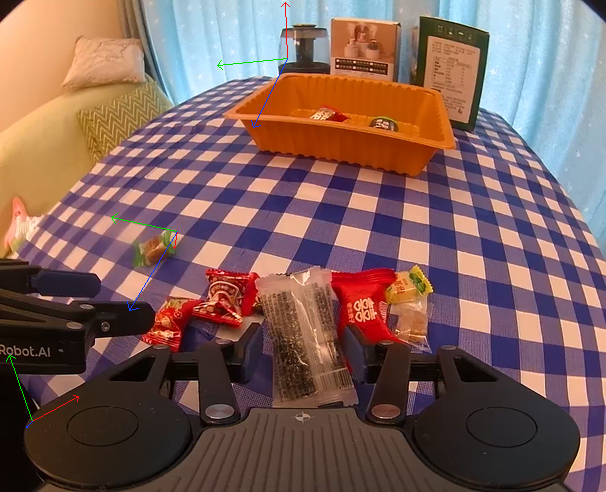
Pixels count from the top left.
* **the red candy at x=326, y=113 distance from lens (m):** 0.359
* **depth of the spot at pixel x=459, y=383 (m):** 0.063
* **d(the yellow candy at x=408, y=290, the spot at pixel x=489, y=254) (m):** 0.113
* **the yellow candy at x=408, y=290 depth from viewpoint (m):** 0.192
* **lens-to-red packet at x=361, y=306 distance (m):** 0.169
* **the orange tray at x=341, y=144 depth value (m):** 0.307
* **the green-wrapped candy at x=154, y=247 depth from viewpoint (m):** 0.231
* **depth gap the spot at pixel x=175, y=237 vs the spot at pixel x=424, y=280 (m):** 0.058
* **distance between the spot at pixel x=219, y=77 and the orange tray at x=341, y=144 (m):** 1.079
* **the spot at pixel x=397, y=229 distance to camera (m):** 0.256
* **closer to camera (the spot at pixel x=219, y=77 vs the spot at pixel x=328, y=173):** spot at pixel x=328, y=173
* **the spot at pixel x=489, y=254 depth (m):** 0.229
